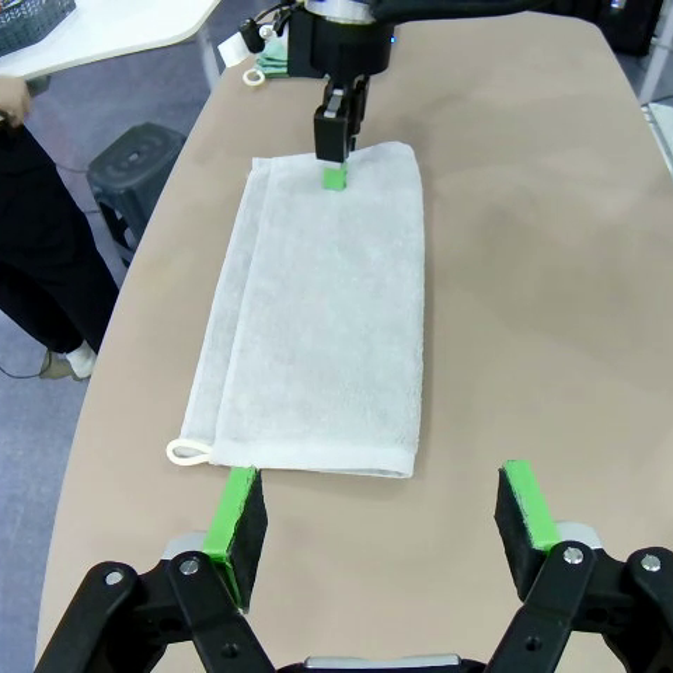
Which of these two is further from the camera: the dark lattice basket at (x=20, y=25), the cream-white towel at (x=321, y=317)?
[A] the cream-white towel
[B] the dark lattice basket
[B] the dark lattice basket

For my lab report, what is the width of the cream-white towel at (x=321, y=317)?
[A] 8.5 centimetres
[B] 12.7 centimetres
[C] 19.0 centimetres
[C] 19.0 centimetres

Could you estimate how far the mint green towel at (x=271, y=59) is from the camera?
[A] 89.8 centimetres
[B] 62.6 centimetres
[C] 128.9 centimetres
[B] 62.6 centimetres

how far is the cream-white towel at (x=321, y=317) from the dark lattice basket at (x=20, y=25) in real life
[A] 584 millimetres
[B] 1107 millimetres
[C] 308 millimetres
[B] 1107 millimetres

